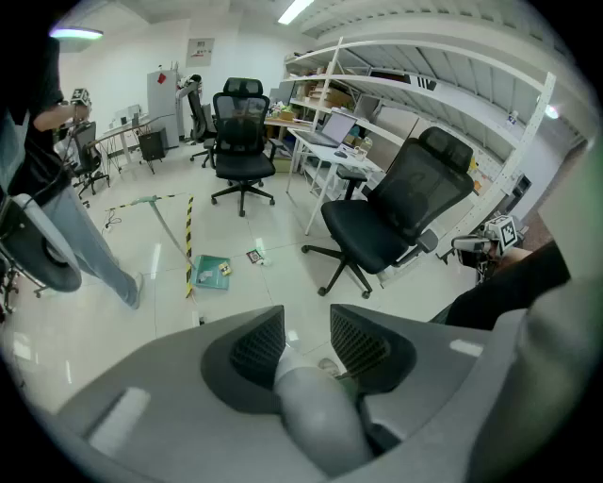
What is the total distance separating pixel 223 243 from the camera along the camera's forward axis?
3.558 feet

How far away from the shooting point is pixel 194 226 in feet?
3.607

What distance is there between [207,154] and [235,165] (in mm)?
1494

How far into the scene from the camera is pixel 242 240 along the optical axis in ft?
3.799

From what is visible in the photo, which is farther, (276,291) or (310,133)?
(310,133)

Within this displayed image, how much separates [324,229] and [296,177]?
1060 mm

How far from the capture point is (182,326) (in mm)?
640

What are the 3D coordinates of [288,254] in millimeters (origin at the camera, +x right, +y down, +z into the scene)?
(-127, 129, 1188)

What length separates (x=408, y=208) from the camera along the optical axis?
2.601 feet

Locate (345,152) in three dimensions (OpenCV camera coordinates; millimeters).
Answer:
(330, -690, 1008)

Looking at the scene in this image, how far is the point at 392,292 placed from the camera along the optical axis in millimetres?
1191

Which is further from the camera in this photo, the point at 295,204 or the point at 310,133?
the point at 295,204

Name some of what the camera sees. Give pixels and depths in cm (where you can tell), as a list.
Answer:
- dustpan (212, 272): 91.2 cm
- thick grey broom handle (311, 405)

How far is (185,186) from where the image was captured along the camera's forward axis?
1386mm

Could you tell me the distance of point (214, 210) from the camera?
4.162 feet

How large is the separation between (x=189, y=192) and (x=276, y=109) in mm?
1603

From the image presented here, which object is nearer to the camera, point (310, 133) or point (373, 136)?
point (310, 133)

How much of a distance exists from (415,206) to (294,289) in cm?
100.2
